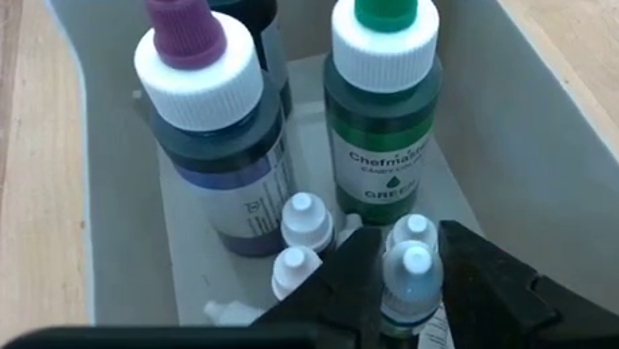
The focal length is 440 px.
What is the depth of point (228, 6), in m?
0.138
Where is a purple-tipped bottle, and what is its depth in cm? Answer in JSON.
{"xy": [206, 108], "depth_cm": 10.1}
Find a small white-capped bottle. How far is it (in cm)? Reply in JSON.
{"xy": [409, 284], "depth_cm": 9.0}
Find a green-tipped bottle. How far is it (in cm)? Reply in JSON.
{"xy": [382, 85], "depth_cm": 11.3}
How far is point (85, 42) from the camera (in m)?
0.160
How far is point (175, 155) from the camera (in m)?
0.113
